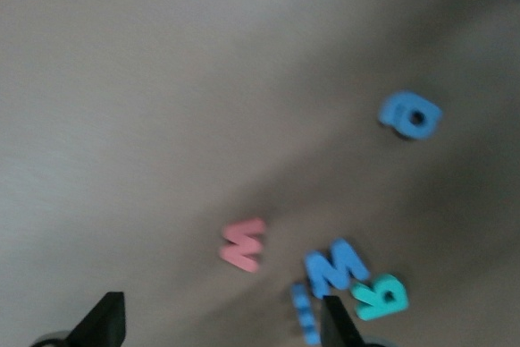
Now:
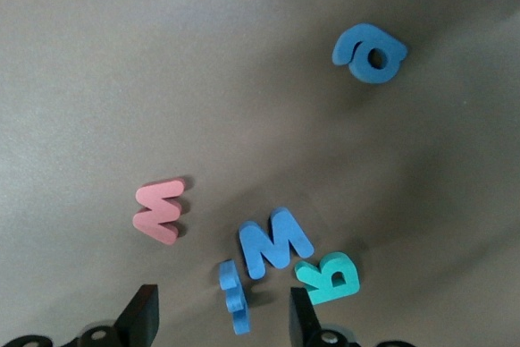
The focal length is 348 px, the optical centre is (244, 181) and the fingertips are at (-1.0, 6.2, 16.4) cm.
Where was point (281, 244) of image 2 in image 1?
[340, 269]
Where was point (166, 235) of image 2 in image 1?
[247, 263]
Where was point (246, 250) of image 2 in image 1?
[310, 275]
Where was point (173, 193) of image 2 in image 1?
[254, 230]
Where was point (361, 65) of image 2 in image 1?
[404, 124]
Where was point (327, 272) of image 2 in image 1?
[379, 291]
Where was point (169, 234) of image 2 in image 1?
[249, 263]
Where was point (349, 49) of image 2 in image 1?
[393, 111]
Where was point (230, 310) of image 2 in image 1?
[301, 325]
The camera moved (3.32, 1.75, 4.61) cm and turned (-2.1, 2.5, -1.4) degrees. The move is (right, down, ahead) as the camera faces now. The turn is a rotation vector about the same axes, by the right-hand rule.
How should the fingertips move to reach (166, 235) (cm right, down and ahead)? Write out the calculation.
Same point in image 1: (247, 263)
Lens distortion: small
With the camera's turn undone = (247, 263) rotated by (2.1, -2.5, 1.4) degrees = (230, 250)
Shift in x = 230 - 166 = 64 px
Pixels from centre = 230 - 244 = -14 px
Depth = (focal length · move right - pixels from centre · move ahead) / shift = (348 · 3.32 - (-14) · 4.61) / 64 = (1155.36 - (-64.54)) / 64 = 1219.9 / 64 = 19.1 cm
Right of the camera = (x - centre x) · depth / focal length = (166 - 244) · 19.1 / 348 = -4.3 cm
Down from the camera = (y - centre y) · depth / focal length = (235 - 181) · 19.1 / 348 = 3.0 cm
From the fingertips = (right, down, depth) - fingertips = (-4.3, 3.0, 19.1) - (-1.0, 6.2, 16.4) = (-3.3, -3.2, 2.7) cm
Between the fingers? no
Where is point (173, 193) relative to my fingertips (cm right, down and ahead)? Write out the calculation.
Same point in image 1: (254, 230)
Lens distortion: small
With the camera's turn undone = (254, 230) rotated by (2.1, -2.5, 1.4) degrees = (238, 217)
Shift in x = 238 - 173 = 65 px
Pixels from centre = 238 - 244 = -6 px
Depth = (focal length · move right - pixels from centre · move ahead) / shift = (348 · 3.32 - (-6) · 4.61) / 65 = (1155.36 - (-27.66)) / 65 = 1183.02 / 65 = 18.2 cm
Right of the camera = (x - centre x) · depth / focal length = (173 - 244) · 18.2 / 348 = -3.7 cm
Down from the camera = (y - centre y) · depth / focal length = (193 - 181) · 18.2 / 348 = 0.6 cm
From the fingertips = (right, down, depth) - fingertips = (-3.7, 0.6, 18.2) - (-1.0, 6.2, 16.4) = (-2.7, -5.6, 1.8) cm
Between the fingers? no
